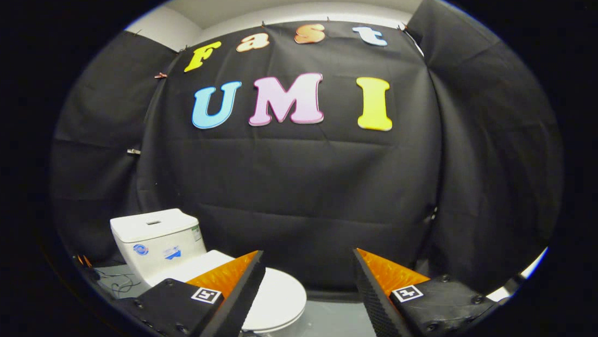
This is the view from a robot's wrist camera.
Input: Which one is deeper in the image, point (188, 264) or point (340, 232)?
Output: point (340, 232)
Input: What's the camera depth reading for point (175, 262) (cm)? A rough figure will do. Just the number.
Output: 42
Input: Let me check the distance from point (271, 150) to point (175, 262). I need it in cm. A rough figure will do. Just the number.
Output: 66
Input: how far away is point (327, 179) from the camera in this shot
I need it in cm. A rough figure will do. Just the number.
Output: 72
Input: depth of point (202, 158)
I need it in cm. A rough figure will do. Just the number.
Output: 87
